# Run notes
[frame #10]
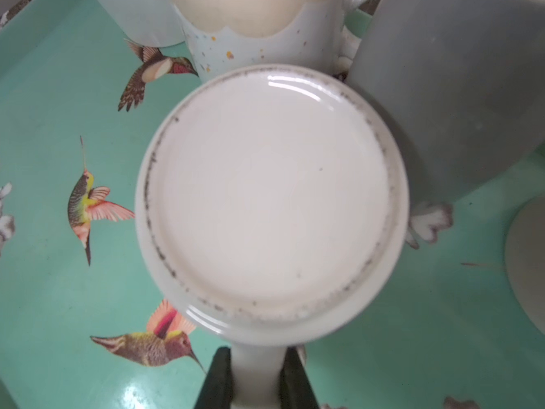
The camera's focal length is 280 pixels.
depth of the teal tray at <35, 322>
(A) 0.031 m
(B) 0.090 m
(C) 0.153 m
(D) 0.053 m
C

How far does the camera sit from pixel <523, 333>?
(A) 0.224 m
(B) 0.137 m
B

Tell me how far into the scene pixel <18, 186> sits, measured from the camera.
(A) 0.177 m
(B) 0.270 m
A

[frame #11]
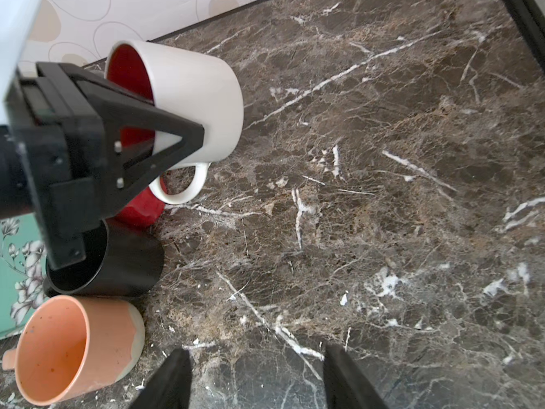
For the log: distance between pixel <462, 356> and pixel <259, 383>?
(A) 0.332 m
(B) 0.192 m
B

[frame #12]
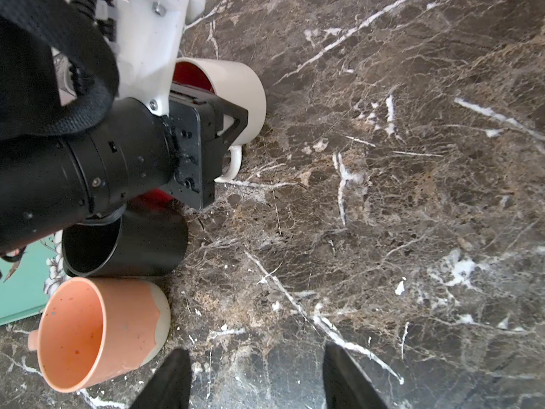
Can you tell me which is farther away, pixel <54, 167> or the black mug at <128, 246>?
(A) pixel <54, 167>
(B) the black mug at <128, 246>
B

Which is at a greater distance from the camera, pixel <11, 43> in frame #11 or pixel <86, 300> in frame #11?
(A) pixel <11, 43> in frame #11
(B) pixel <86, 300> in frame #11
B

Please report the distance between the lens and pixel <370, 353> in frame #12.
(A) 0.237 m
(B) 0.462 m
A

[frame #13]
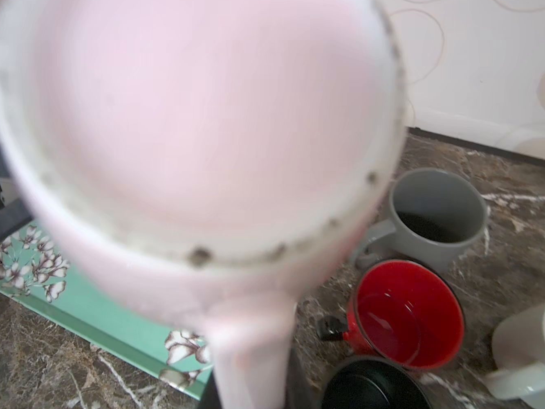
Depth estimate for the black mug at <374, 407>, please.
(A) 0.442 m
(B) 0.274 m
B

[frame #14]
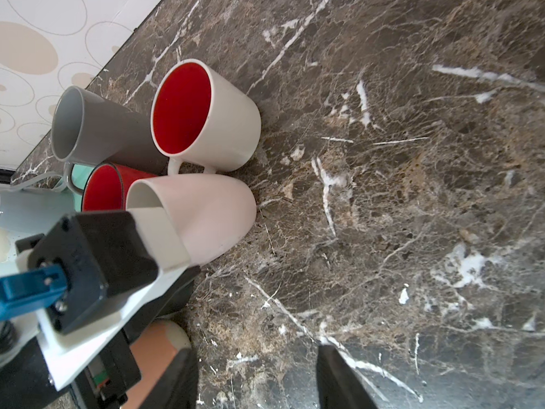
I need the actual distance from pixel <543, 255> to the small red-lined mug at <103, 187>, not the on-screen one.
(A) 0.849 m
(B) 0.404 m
B

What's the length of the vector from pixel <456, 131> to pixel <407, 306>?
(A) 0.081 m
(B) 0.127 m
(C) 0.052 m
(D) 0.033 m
B

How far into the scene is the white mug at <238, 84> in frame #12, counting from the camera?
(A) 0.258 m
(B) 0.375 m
A

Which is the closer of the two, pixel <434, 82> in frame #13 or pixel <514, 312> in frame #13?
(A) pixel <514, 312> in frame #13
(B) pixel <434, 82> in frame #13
A

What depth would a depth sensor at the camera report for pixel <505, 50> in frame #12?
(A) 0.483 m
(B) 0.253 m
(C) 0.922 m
B

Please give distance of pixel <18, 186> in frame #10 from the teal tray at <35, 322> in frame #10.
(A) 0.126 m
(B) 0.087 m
B

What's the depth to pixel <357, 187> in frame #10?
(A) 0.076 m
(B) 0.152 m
A

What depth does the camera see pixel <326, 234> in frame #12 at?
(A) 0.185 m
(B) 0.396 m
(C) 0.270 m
C

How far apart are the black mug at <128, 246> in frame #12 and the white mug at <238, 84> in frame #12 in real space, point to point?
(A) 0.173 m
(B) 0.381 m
A

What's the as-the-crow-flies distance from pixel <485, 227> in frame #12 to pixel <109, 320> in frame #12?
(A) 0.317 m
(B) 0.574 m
A

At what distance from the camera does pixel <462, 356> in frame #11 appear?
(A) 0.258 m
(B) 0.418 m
A

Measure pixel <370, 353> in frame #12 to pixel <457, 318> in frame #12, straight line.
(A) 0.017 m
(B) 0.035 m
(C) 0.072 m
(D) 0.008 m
C

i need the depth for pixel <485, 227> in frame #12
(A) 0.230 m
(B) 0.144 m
A

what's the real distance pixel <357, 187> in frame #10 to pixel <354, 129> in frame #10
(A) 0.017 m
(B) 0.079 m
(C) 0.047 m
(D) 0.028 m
A

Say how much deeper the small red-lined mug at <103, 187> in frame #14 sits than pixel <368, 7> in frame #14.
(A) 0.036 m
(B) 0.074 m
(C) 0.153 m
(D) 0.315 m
B

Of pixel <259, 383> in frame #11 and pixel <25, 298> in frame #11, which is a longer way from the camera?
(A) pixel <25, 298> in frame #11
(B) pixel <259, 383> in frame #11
A

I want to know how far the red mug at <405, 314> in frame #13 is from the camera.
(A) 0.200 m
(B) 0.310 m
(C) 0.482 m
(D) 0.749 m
B

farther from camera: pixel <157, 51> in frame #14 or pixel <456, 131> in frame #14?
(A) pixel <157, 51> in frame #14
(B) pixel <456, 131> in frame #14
A

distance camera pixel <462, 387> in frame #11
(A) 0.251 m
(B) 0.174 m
A

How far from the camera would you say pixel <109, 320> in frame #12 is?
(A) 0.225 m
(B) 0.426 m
A

